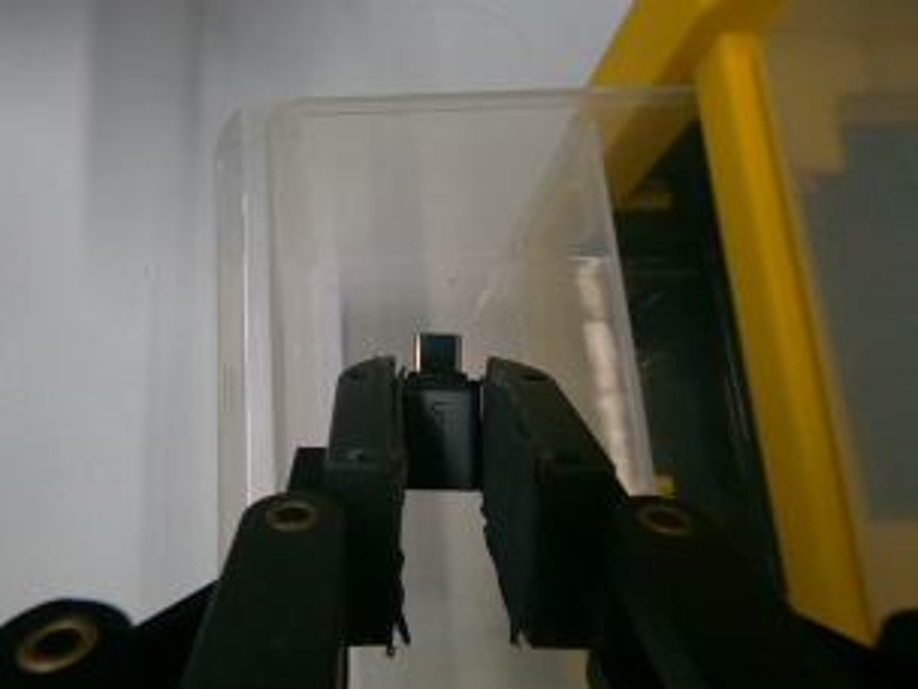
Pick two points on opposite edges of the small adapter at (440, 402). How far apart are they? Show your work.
True size ≈ 2.5 cm
Endpoints: (440, 333), (440, 488)
Apparent size = 488 - 333 = 155 px
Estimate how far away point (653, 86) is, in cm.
13.7
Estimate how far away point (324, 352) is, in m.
0.23
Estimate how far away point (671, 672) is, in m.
0.05
